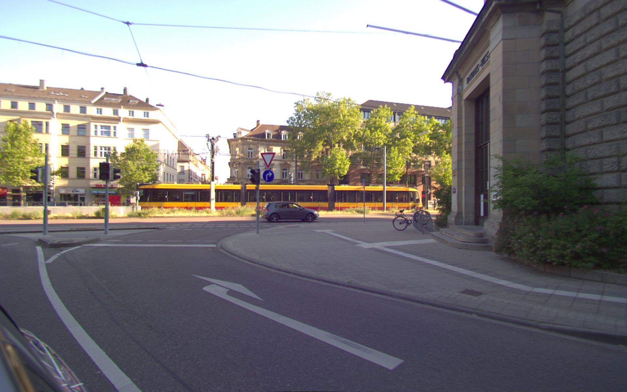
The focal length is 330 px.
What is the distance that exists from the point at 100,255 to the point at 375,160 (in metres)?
56.5

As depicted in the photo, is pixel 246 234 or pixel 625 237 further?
pixel 246 234

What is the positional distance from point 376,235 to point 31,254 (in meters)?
12.1

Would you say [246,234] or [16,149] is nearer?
[246,234]

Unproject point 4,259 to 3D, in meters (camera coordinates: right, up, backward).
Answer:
(-7.83, -1.62, -8.39)

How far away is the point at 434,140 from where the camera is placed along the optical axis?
61.5 m

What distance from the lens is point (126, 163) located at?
4905 cm

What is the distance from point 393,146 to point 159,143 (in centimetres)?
4040

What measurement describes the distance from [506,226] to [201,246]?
9481 mm

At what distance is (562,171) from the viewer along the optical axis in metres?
6.87

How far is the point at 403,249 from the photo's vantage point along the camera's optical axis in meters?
10.1

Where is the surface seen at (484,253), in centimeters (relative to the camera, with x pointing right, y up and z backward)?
(480, -156, -889)

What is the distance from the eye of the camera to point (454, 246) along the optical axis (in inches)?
400

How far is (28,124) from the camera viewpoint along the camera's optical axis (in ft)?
149

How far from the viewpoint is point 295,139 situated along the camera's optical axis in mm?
66507

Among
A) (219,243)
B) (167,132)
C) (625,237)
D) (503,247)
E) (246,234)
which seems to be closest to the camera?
(625,237)

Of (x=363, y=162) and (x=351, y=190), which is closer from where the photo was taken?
(x=351, y=190)

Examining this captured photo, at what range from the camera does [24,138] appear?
44.4 meters

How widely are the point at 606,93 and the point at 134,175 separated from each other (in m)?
50.2

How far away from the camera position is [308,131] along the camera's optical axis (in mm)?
60077

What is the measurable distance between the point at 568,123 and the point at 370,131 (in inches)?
1949

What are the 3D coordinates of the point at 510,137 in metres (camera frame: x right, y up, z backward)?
(5.59, 1.55, -9.02)

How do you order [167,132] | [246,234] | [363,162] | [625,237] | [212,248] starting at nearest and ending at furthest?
[625,237], [212,248], [246,234], [167,132], [363,162]
